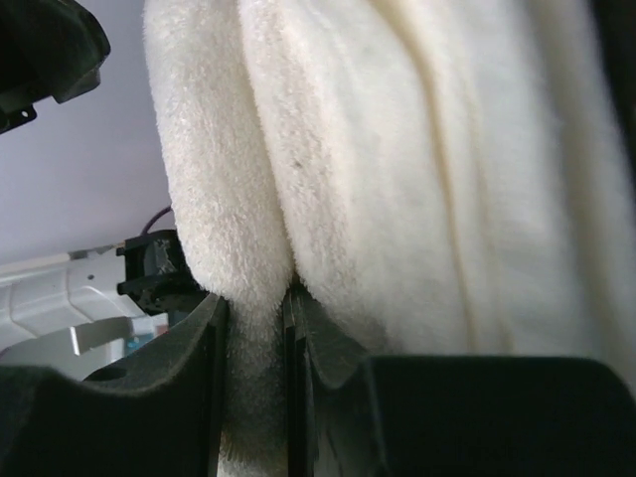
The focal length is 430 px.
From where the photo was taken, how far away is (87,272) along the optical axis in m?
0.427

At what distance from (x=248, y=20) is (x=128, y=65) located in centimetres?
52.9

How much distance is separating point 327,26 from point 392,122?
3.7cm

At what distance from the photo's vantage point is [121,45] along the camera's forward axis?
55.0cm

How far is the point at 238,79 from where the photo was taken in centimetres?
13.5

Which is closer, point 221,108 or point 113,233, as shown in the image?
point 221,108

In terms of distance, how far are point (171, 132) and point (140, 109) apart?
56.7cm

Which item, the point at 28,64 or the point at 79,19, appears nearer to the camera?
the point at 79,19

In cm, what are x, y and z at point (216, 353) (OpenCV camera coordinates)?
(-2.0, 2.3, 8.3)

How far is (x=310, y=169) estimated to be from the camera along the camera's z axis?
0.130 meters

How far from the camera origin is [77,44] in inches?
6.10

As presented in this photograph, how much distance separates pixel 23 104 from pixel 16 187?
0.565 meters

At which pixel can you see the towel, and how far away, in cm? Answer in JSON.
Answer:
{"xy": [417, 169], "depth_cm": 11.4}

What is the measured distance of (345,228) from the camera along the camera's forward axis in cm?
12.8

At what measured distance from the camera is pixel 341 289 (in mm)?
128

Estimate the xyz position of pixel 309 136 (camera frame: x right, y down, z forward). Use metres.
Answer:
(-0.003, -0.030, 0.130)

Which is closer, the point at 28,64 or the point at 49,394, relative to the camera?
the point at 49,394

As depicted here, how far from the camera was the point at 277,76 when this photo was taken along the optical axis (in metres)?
0.132
